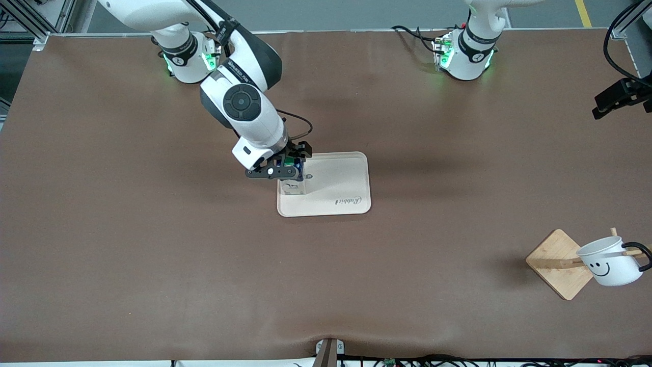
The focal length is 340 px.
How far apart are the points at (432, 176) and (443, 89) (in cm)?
36.3
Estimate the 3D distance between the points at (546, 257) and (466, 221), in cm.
24.9
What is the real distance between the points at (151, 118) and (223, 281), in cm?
66.8
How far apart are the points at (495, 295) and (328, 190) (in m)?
0.595
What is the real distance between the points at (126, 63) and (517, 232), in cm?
154.6
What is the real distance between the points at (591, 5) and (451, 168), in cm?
232.8
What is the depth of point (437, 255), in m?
1.038
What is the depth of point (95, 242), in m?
1.077
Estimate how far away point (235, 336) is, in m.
0.972
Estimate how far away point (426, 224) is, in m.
1.073
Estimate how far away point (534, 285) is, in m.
1.006
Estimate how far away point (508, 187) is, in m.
1.112
